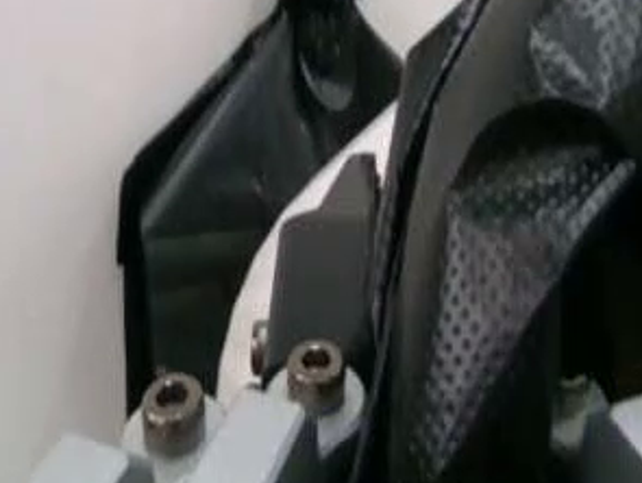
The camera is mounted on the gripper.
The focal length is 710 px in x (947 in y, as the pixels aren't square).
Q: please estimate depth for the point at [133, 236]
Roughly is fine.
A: It's about 44 centimeters away.
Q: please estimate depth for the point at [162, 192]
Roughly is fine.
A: It's about 44 centimeters away.
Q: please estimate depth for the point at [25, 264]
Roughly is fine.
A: It's about 43 centimeters away.
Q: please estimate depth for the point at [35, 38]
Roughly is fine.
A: It's about 43 centimeters away.
